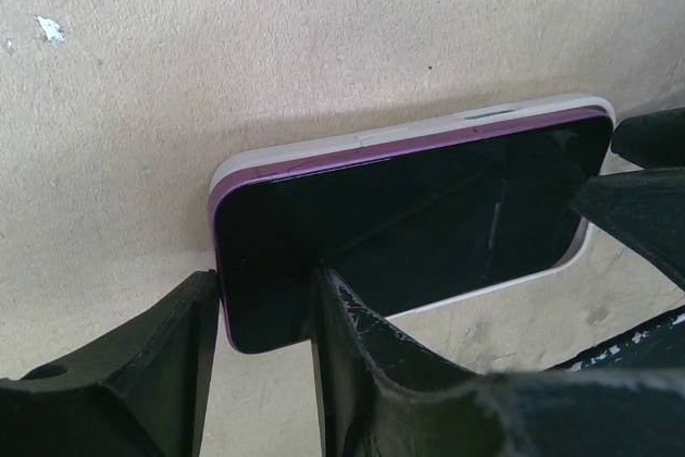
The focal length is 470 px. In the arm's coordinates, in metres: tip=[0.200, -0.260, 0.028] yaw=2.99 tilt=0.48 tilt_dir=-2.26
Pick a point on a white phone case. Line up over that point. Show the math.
White phone case: pixel (387, 133)
Where the gripper would land: (265, 277)
Offset right in the picture ~ 0.043 m
Offset up in the picture ~ 0.042 m
Picture right, in the arm's axes = (cos(yaw), sin(yaw)) = (cos(2.99), sin(2.99)) = (-0.989, 0.151)
Picture up, in the arm's axes = (-sin(yaw), cos(yaw)) = (-0.151, -0.989)
Move = offset right * picture right + offset up * picture up = 0.043 * (-0.989, 0.151) + 0.042 * (-0.151, -0.989) = (-0.049, -0.035) m
Target = tip + move = (0.200, -0.260) + (-0.049, -0.035) = (0.151, -0.295) m
Length of the move = sqrt((-0.049)**2 + (-0.035)**2) = 0.060 m
Lined up to begin with (within 0.02 m)? 0.060 >= 0.02, so no
